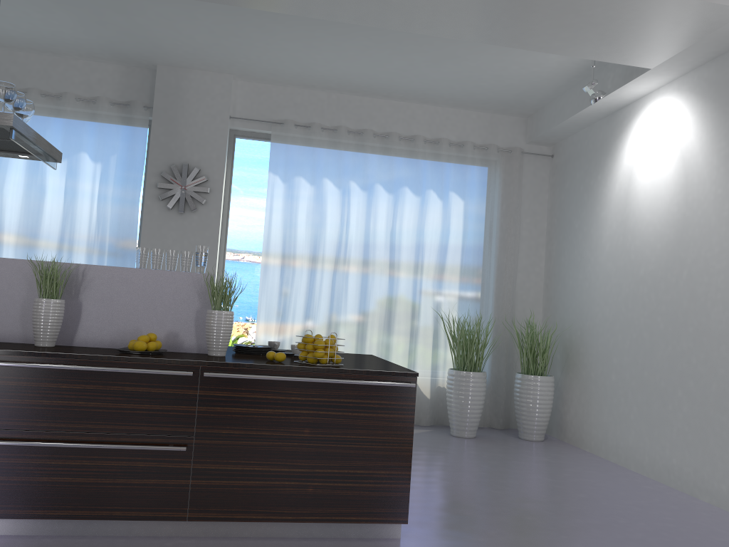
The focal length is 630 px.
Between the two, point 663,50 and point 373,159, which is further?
point 373,159

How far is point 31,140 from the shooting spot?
378 centimetres

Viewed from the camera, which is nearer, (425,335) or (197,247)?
(197,247)

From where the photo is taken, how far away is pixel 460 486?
437 cm

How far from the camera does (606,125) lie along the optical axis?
6.08 meters

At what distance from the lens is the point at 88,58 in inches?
249

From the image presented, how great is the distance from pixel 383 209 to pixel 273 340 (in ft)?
5.94

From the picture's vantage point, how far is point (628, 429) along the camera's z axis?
17.6 feet

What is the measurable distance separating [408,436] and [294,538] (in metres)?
0.76

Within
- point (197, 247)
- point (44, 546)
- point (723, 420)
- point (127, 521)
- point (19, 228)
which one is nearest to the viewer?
point (44, 546)

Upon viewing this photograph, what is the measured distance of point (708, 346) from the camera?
14.7 ft

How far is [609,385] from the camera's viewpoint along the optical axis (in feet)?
18.7

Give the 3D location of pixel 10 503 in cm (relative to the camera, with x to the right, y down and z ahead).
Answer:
(-162, 105, 288)

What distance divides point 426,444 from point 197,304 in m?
3.00

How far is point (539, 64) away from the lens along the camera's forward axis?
5.71 metres

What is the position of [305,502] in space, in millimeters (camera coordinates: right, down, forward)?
(-290, 1129, 3113)

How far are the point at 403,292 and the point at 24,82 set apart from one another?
437 cm

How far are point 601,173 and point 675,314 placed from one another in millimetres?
1774

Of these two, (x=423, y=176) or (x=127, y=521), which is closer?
(x=127, y=521)

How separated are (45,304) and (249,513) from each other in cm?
147

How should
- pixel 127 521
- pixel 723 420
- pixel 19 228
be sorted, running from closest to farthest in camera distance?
pixel 127 521, pixel 723 420, pixel 19 228

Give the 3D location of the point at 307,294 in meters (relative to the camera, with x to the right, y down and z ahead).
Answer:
(-0.59, 0.22, 6.56)

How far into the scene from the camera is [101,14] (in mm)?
5329
